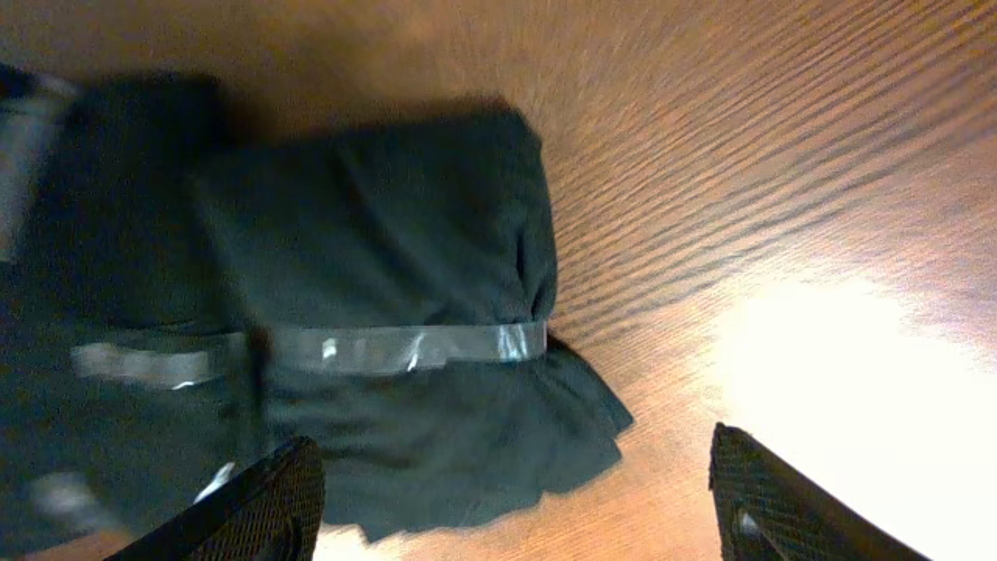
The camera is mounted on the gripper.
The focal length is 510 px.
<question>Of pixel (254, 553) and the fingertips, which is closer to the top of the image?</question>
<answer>The fingertips are nearer the top of the image than pixel (254, 553).</answer>
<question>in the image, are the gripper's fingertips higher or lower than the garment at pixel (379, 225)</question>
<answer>In the image, the gripper's fingertips appear lower than the garment at pixel (379, 225).</answer>
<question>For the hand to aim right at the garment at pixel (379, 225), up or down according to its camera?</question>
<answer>Go up.</answer>
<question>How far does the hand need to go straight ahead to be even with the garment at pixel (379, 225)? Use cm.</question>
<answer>About 9cm along the axis.</answer>
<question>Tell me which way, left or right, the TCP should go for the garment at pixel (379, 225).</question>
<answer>Left, judging by the image.</answer>
